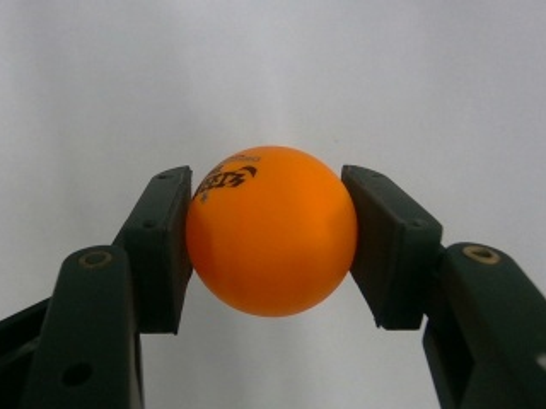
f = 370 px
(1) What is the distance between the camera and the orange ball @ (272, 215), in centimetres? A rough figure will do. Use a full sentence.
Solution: The orange ball @ (272, 215) has a depth from the camera of 8 centimetres.
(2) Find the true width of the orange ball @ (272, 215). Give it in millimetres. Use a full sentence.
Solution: The span of the orange ball @ (272, 215) from edge to edge is 40 millimetres.
